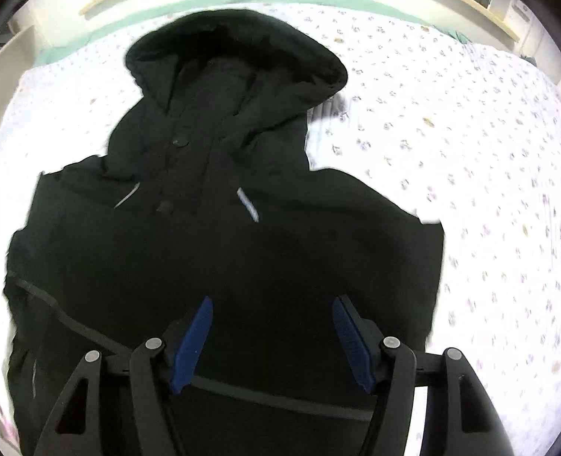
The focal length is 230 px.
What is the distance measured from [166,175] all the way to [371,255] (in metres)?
0.214

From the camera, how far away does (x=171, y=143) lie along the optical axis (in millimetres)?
220

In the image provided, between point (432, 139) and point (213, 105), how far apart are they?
0.953 ft

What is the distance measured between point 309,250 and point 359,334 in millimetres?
111

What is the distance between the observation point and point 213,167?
216 mm

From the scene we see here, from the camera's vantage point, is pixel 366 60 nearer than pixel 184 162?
No

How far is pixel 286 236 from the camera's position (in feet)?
0.632

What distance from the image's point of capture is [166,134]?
221 mm

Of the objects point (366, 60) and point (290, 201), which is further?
point (366, 60)

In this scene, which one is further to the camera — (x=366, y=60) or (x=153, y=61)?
(x=366, y=60)

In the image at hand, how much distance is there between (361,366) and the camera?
0.233 feet

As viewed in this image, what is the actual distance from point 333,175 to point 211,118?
147 mm

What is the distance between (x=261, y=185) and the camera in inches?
8.38

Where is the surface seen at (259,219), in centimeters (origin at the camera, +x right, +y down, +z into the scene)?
(-1.8, -0.7, 19.9)

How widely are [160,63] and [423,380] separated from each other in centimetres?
37.8

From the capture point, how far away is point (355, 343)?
8.1 cm

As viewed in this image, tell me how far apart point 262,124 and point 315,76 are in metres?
0.095

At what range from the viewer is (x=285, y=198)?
20.7 cm

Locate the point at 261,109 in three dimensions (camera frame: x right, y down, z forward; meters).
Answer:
(-0.020, -0.129, 0.226)

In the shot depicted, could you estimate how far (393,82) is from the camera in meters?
0.292

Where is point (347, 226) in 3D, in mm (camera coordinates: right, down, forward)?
(58, -1, 193)
